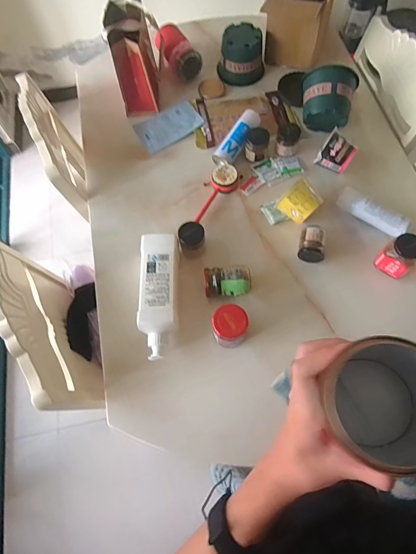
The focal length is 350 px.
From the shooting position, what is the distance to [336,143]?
81.3 centimetres

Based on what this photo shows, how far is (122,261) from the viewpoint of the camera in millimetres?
794

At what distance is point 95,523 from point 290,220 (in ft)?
4.128

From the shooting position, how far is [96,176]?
3.023ft

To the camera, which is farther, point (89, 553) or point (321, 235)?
point (89, 553)

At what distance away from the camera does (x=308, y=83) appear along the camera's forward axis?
898 mm

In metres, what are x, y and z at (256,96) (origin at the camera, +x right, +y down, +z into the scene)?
(0.138, -0.512, 0.985)

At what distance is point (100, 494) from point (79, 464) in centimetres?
13.6

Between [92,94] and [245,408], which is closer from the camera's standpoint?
[245,408]

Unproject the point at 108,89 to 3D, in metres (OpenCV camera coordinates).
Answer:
(-0.287, -0.543, 1.008)

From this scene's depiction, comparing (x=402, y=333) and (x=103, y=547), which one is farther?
(x=103, y=547)

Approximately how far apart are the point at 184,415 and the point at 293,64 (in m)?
1.008

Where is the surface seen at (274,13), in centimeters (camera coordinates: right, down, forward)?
(17.6, -69.2, 91.2)

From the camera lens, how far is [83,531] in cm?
123.1

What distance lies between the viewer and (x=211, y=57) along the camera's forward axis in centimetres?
104.8

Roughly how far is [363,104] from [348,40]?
1071 millimetres

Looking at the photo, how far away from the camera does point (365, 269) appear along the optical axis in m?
0.786

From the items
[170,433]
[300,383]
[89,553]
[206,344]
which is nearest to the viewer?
[300,383]

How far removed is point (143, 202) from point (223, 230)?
0.220 m

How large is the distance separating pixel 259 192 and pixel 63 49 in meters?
1.654

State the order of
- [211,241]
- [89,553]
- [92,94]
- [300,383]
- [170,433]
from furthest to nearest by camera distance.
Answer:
[89,553], [92,94], [211,241], [170,433], [300,383]

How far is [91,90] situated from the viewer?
3.315 ft

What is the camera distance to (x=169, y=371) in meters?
0.707
